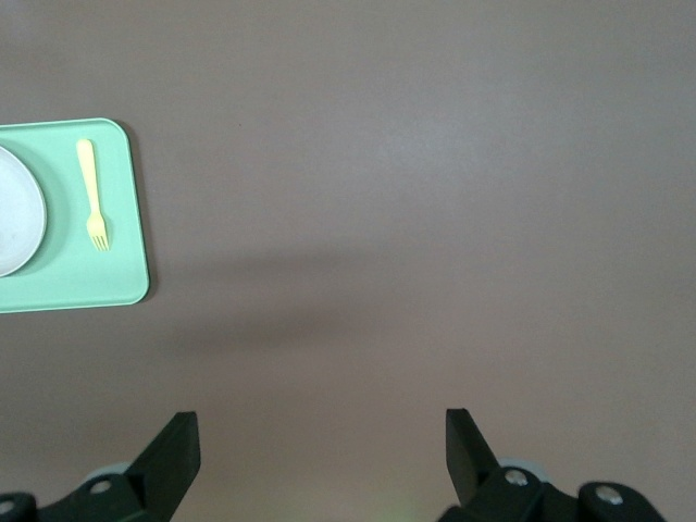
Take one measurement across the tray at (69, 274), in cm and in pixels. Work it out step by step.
True size ≈ 26.9 cm
Edge pixels: (63, 120), (75, 307)
Size in the image = √((75 − 63)² + (307 − 120)²) = 187 px
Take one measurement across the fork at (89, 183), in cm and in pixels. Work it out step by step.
True size ≈ 15.8 cm
Edge pixels: (82, 139), (100, 250)
Size in the image = √((100 − 82)² + (250 − 139)²) = 112 px
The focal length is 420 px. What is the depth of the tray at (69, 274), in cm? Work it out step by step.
Distance = focal length × true size / size in the image = 420 × 26.9 / 187 = 60.4 cm
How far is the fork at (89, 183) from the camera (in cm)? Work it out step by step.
Distance = focal length × true size / size in the image = 420 × 15.8 / 112 = 59.2 cm
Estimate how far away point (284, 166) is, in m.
0.59
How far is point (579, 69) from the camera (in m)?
0.56
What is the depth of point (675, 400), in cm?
64.0
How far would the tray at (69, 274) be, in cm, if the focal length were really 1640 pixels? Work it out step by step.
Distance = focal length × true size / size in the image = 1640 × 26.9 / 187 = 235.9 cm
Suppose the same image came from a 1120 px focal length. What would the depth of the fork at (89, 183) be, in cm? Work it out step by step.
Distance = focal length × true size / size in the image = 1120 × 15.8 / 112 = 158.0 cm
